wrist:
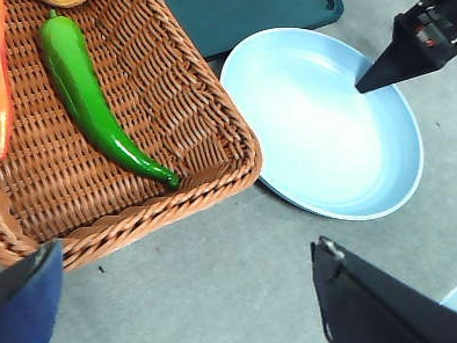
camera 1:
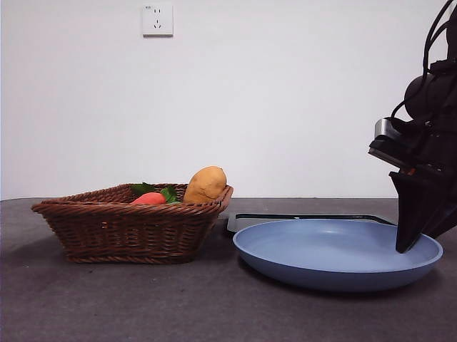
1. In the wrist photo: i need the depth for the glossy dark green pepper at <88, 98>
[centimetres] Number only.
36.6
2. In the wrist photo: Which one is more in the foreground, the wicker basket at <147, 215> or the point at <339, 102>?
wicker basket at <147, 215>
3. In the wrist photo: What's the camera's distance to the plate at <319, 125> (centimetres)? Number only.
49.6
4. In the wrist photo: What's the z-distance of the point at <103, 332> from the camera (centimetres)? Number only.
33.5
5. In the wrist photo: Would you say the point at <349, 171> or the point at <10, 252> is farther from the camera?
point at <349, 171>
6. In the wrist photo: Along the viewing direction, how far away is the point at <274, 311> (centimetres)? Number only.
39.0
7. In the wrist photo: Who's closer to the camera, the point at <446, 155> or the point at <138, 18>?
point at <138, 18>
